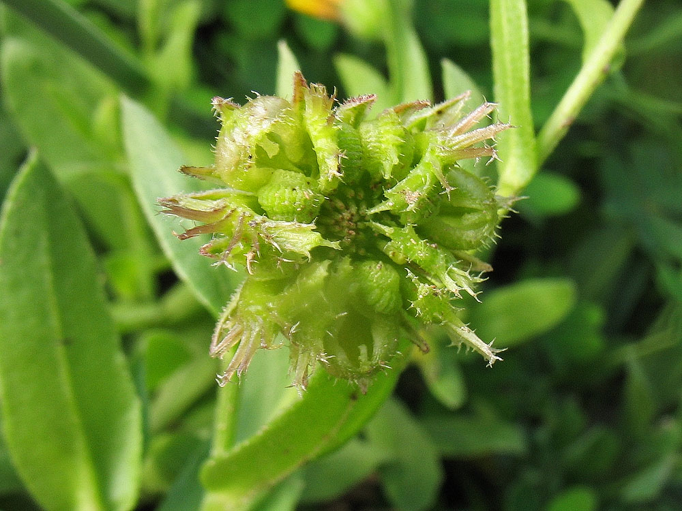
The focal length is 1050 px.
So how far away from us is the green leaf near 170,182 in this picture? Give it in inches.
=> 3.2
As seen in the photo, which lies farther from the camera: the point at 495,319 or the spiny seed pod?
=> point at 495,319
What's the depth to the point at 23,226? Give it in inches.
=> 3.1
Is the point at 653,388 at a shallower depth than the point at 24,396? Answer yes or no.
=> No.
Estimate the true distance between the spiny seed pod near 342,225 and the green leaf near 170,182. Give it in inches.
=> 0.9
